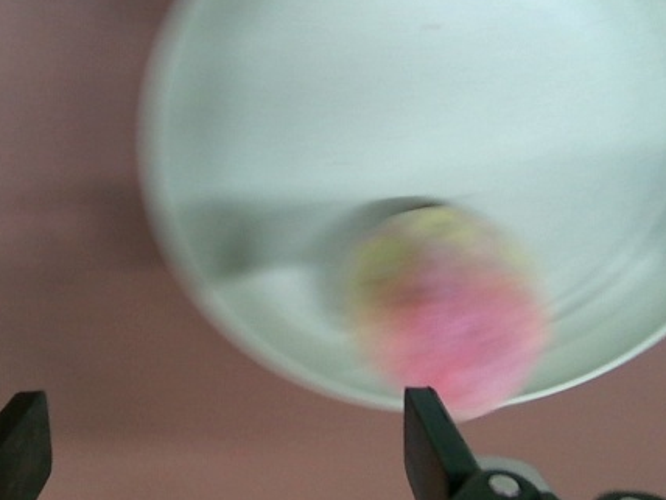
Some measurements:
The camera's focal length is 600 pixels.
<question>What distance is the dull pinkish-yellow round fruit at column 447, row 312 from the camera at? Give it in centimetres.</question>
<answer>Estimated at 21.8 centimetres.</answer>
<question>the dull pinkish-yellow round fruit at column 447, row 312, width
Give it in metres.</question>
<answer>0.079 metres wide.</answer>
